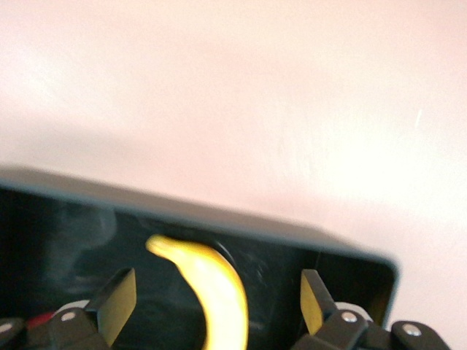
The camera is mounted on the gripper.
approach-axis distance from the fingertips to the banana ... 8 centimetres
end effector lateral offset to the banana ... left by 1 centimetre
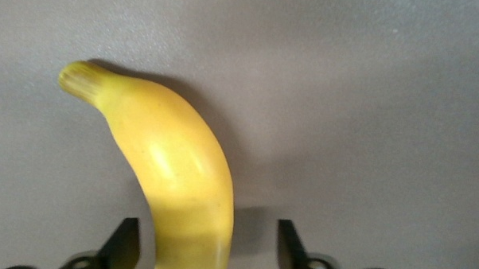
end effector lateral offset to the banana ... left by 1 centimetre
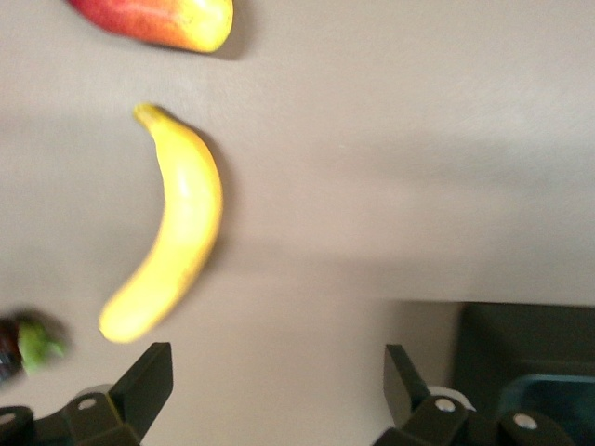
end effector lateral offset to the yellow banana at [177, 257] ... left by 8 centimetres
